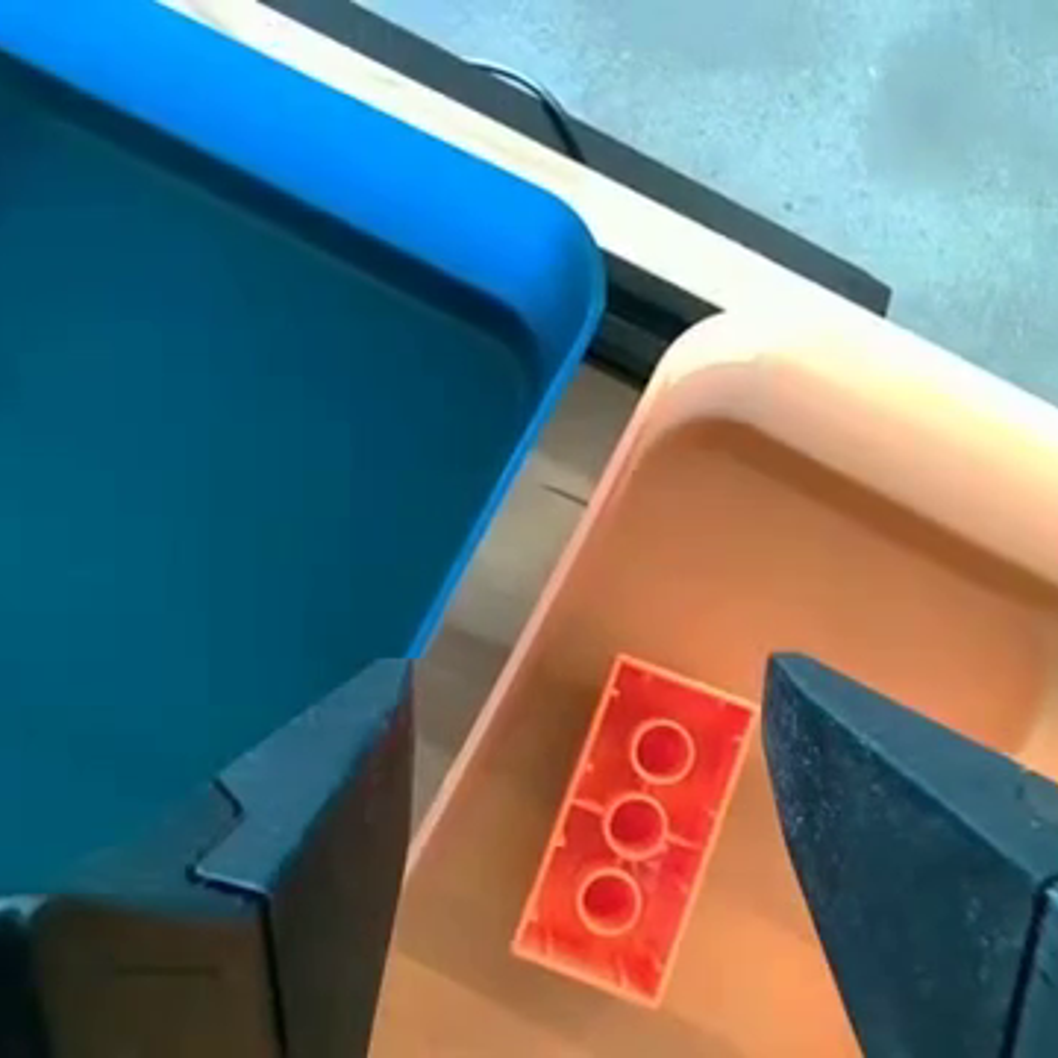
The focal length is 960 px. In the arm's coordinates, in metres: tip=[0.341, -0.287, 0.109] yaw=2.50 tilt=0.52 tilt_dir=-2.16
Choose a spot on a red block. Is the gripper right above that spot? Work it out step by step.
Red block: at (671, 733)
Where the gripper would land: (567, 689)
Gap right in the image ≈ 0.022 m
Gap up in the image ≈ -0.009 m
Image right, in the arm's axes = (cos(yaw), sin(yaw)) = (cos(2.50), sin(2.50)) = (-0.801, 0.598)
Image up, in the arm's axes = (-sin(yaw), cos(yaw)) = (-0.598, -0.801)
Move = gap right × image right + gap up × image up = 0.022 × (-0.801, 0.598) + (-0.009) × (-0.598, -0.801) = (-0.012, 0.020) m
Goal = tip + move = (0.341, -0.287) + (-0.012, 0.020) = (0.329, -0.267) m
Length of the move = √((-0.012)² + 0.020²) = 0.023 m
Lined up (within 0.02 m)? 0.023 ≥ 0.02, so no
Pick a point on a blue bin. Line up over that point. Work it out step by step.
Blue bin: at (69, 339)
Where the gripper would land: (567, 689)
Gap right in the image ≈ -0.122 m
Gap up in the image ≈ 0.083 m
Image right, in the arm's axes = (cos(yaw), sin(yaw)) = (cos(2.50), sin(2.50)) = (-0.801, 0.598)
Image up, in the arm's axes = (-sin(yaw), cos(yaw)) = (-0.598, -0.801)
Move = gap right × image right + gap up × image up = -0.122 × (-0.801, 0.598) + 0.083 × (-0.598, -0.801) = (0.048, -0.139) m
Goal = tip + move = (0.341, -0.287) + (0.048, -0.139) = (0.389, -0.426) m
Length of the move = √(0.048² + (-0.139)²) = 0.147 m
Lined up before the move (within 0.02 m)? 0.147 ≥ 0.02, so no
